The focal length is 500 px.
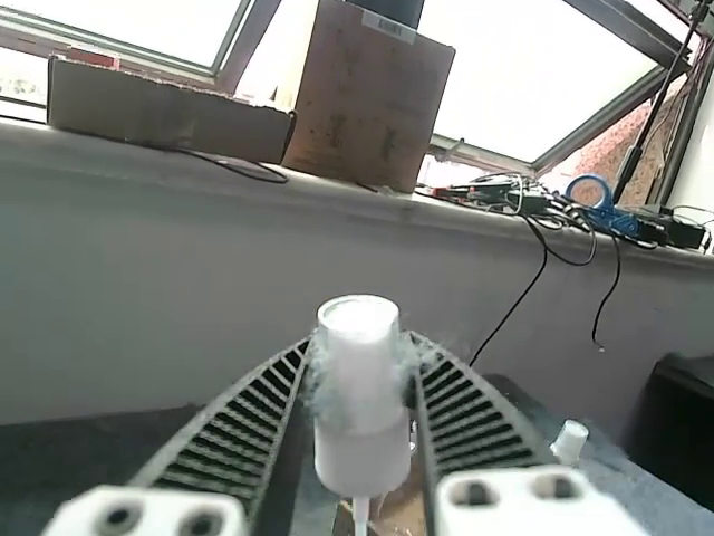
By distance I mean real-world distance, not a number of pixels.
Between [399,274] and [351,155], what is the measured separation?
160mm

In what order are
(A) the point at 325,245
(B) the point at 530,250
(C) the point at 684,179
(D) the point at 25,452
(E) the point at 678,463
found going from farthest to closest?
(C) the point at 684,179 > (E) the point at 678,463 > (B) the point at 530,250 > (A) the point at 325,245 > (D) the point at 25,452

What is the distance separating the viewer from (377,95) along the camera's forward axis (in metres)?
0.539

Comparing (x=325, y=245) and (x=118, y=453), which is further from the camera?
(x=325, y=245)

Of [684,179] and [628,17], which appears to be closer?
[628,17]

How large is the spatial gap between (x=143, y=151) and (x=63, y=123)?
5.7 centimetres

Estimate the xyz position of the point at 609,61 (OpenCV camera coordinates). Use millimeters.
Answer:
(667, -540, 1334)

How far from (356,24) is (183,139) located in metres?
0.219

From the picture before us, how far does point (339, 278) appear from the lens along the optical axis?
57.3cm

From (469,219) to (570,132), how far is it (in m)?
0.981

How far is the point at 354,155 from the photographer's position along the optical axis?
54.7 centimetres

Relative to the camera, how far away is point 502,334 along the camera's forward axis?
77.2cm

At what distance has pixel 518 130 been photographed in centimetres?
134.2

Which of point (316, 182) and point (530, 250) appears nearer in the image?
point (316, 182)

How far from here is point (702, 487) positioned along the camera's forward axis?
103.8cm

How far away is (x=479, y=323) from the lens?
74.1 cm

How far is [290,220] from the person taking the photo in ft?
1.677

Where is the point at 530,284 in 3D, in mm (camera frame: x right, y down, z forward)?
(265, 27, 769)

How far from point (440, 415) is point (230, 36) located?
89.1 centimetres

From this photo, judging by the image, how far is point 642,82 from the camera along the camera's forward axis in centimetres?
139.4

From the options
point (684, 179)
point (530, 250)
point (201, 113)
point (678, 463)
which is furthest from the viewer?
point (684, 179)

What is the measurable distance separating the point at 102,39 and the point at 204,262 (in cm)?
50.5

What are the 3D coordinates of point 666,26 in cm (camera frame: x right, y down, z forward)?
(75.3, -58.4, 122.1)
